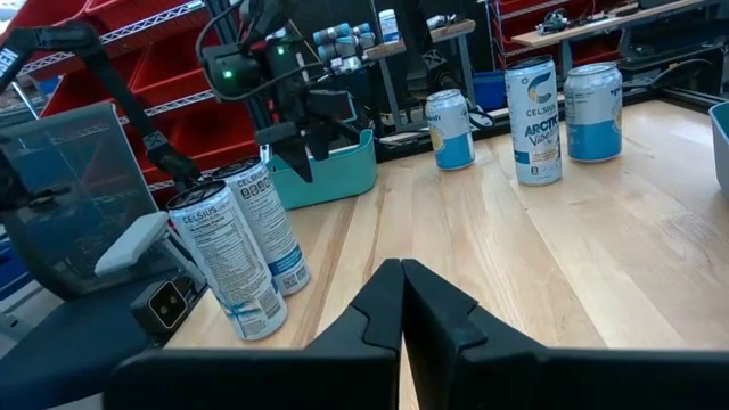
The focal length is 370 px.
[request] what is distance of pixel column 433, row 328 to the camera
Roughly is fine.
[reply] 7 centimetres
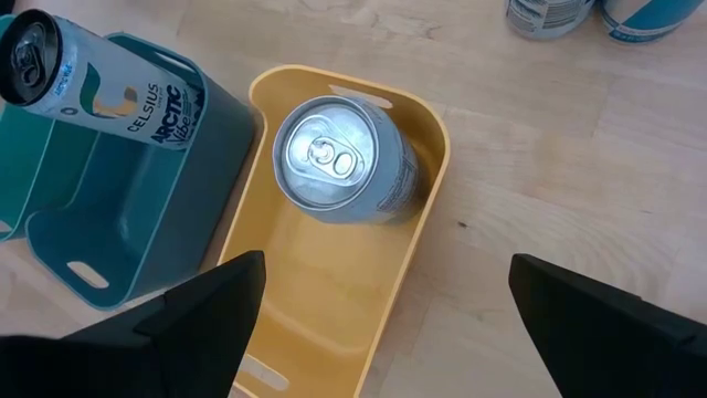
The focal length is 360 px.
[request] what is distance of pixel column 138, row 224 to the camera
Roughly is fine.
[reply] 37 centimetres
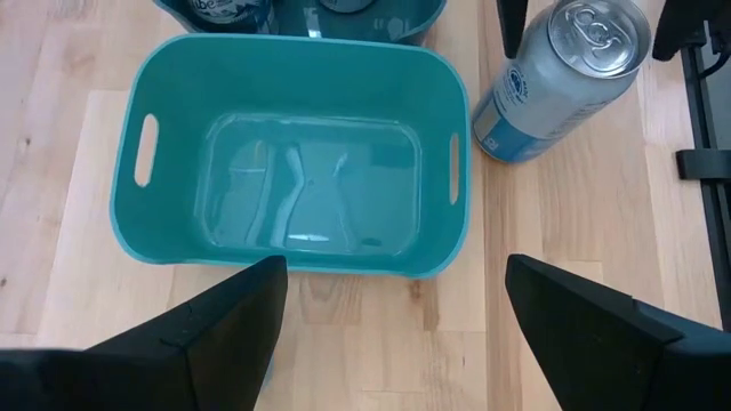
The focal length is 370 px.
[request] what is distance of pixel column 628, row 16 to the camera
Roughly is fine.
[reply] 19 centimetres
